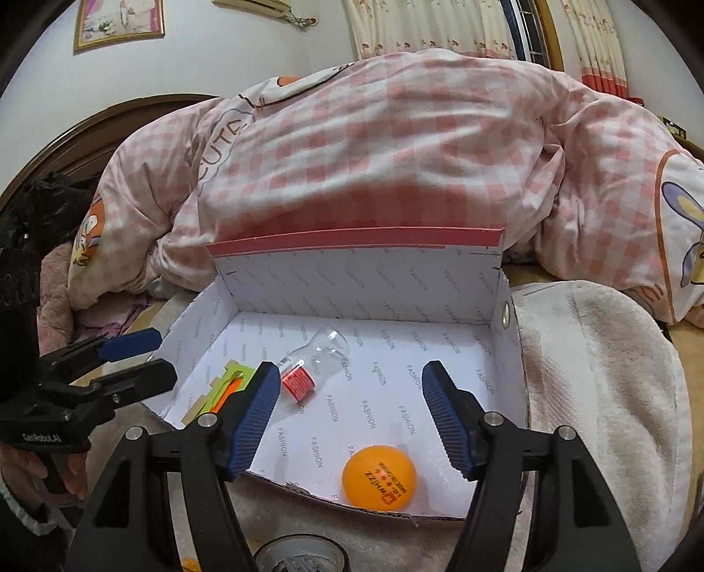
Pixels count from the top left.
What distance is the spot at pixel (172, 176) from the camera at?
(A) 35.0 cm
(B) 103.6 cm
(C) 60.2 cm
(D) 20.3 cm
A
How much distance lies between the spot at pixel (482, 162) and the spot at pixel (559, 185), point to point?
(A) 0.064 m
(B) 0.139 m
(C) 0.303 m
B
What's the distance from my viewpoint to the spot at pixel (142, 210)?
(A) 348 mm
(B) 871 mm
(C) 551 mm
A
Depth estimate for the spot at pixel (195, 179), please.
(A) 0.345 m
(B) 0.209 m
A
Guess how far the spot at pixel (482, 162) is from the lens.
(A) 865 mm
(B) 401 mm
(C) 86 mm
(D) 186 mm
D
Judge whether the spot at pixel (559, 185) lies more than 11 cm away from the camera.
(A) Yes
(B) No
A
